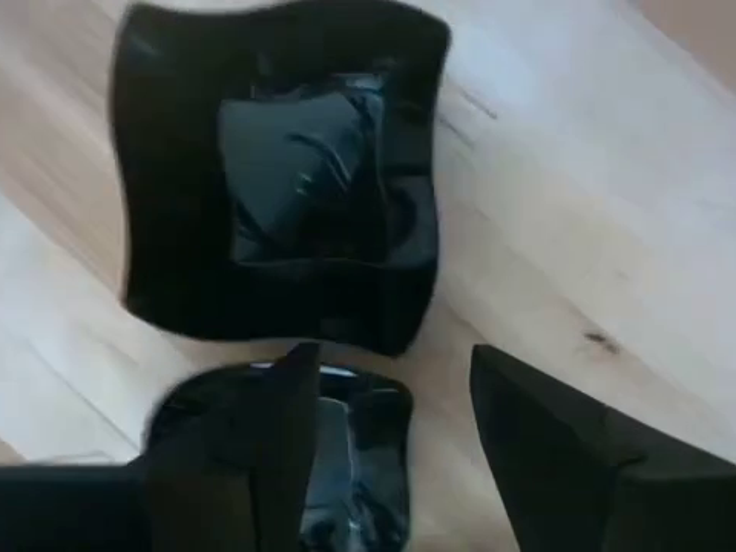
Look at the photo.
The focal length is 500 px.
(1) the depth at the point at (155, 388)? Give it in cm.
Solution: 19.1
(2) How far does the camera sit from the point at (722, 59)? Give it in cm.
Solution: 14.1
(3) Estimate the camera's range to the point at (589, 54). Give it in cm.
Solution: 14.7
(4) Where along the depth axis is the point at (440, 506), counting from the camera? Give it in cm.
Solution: 17.6
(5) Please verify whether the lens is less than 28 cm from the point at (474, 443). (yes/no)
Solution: yes
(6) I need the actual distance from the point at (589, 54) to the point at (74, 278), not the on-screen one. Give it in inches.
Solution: 7.7
